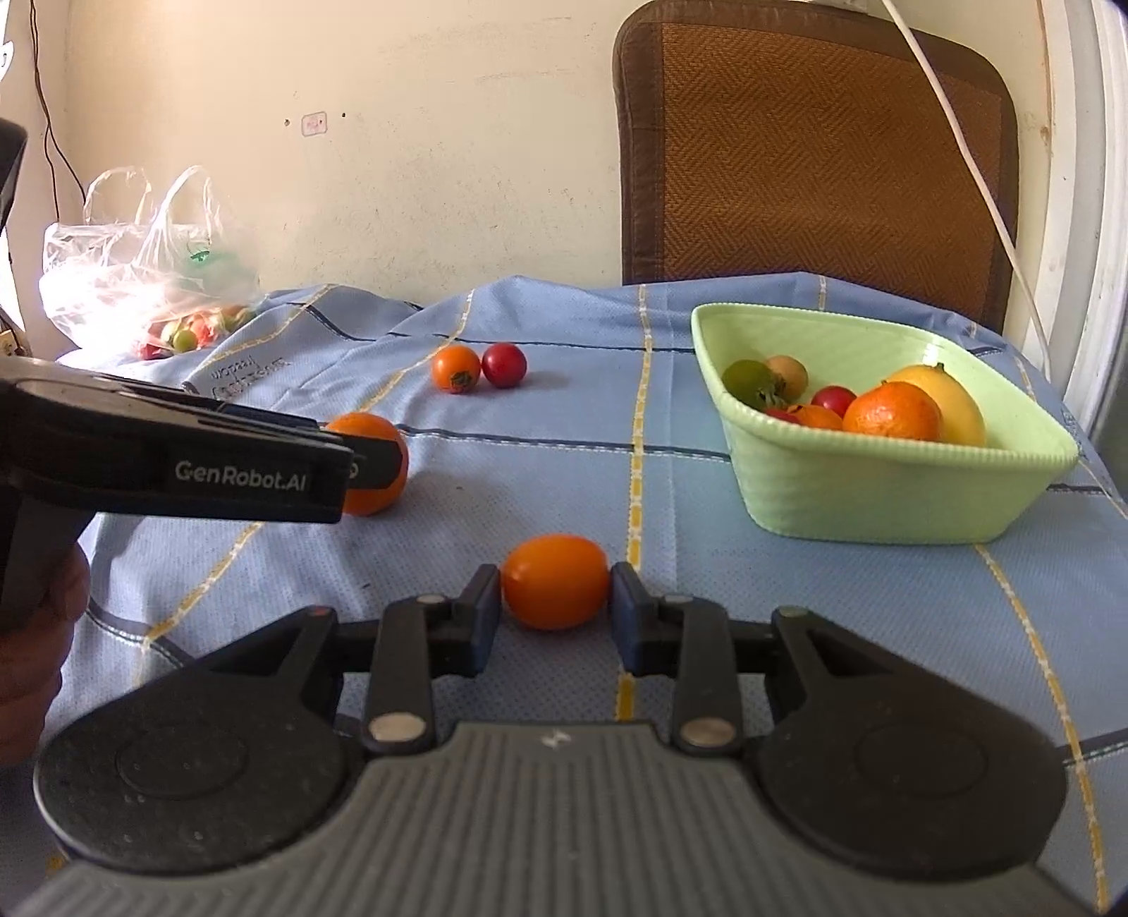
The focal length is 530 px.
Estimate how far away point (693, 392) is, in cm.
30.1
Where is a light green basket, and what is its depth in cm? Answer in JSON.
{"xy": [828, 485], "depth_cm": 15.8}
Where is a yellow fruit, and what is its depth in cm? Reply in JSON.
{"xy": [965, 428], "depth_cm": 16.0}
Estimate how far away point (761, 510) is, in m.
0.18
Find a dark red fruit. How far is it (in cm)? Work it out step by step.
Location: (503, 361)
Opposite edges: (481, 365), (526, 365)
Apparent span = 526 − 481 = 45 px
Actual span ≈ 2.6 cm
Distance = focal length × actual span ÷ apparent span = 530 × 2.6 ÷ 45 = 30.6 cm
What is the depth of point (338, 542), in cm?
18.8
